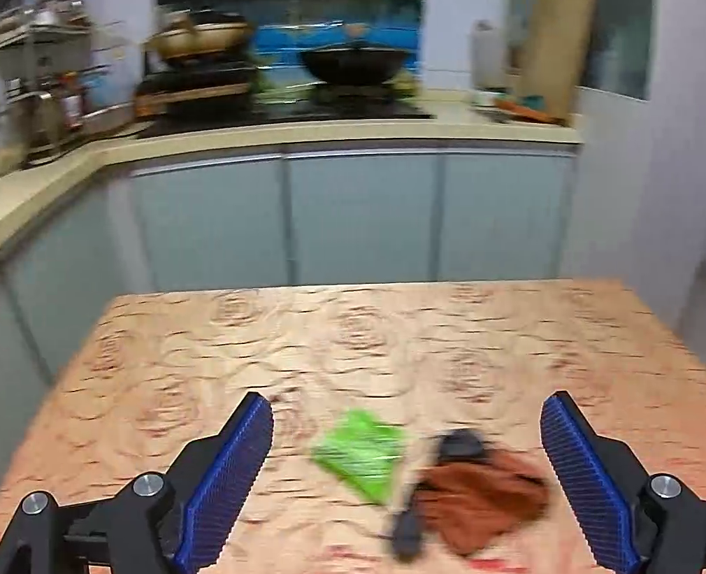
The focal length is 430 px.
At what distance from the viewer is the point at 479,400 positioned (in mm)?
330

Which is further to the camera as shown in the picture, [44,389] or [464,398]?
[44,389]

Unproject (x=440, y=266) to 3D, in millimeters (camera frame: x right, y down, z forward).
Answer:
(228, -55, 1110)

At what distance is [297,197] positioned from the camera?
0.97 metres

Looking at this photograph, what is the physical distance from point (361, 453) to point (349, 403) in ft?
0.25

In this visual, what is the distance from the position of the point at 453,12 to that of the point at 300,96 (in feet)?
2.02

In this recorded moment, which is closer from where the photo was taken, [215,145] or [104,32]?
[215,145]

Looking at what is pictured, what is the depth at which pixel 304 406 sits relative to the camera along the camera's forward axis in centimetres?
33.4

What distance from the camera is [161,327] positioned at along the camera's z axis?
0.43 metres

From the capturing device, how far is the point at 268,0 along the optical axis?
1.17 meters

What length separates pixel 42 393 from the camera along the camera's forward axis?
1.856 feet

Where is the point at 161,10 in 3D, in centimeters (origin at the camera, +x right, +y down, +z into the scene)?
(-66.3, -90.4, 110.9)

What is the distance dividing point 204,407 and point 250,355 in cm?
7.4

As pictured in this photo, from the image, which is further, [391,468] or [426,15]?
[426,15]

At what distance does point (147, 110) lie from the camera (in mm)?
1205

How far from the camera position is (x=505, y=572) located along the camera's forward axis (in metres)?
0.20

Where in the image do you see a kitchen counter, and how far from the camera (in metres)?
(54, 174), 0.676 metres

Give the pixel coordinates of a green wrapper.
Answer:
[360,449]

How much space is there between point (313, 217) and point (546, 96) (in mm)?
707
